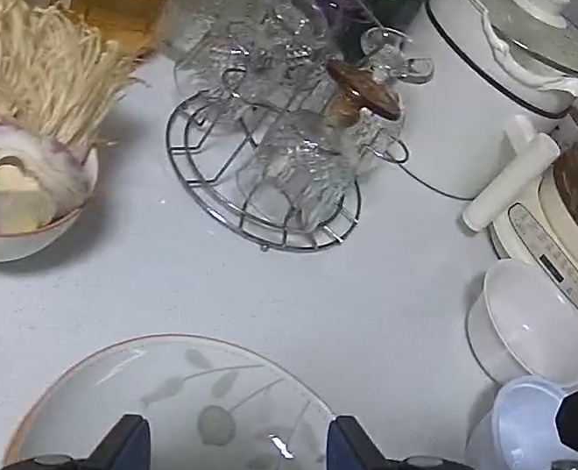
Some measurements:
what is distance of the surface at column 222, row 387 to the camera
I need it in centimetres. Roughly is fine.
34 centimetres
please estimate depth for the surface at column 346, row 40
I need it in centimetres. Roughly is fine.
48 centimetres
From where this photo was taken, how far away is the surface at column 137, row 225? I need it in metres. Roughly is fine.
0.44 metres
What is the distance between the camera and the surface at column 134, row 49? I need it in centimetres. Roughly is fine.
52 centimetres
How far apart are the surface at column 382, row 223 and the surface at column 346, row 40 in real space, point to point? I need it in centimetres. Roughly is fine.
16 centimetres
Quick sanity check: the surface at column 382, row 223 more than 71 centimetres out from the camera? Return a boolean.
False
